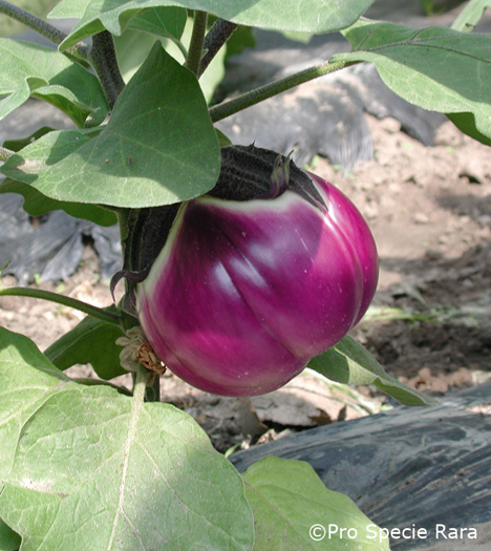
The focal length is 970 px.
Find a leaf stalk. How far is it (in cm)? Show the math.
Position in the image: (273, 89)
Edge pixels: (210, 114), (357, 62)
Apparent size = √((357 − 210)² + (114 − 62)²) = 156 px
Physical size ≈ 7.8 cm
Distance = focal length × physical size ÷ apparent size = 970 × 7.8 ÷ 156 = 48.5 cm
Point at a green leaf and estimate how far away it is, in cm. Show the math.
Position in the image: (363, 372)
Edge pixels: (321, 354), (434, 403)
Apparent size = √((434 − 321)² + (403 − 354)²) = 123 px
Physical size ≈ 6.8 cm
Distance = focal length × physical size ÷ apparent size = 970 × 6.8 ÷ 123 = 53.6 cm
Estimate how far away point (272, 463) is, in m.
0.53
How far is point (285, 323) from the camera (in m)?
0.44
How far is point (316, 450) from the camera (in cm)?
62.1
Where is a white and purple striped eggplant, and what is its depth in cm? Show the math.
Position in the image: (258, 284)
Edge pixels: (155, 352), (359, 215)
Apparent size = √((359 − 155)² + (352 − 215)²) = 246 px
Physical size ≈ 11.2 cm
Distance = focal length × physical size ÷ apparent size = 970 × 11.2 ÷ 246 = 44.2 cm
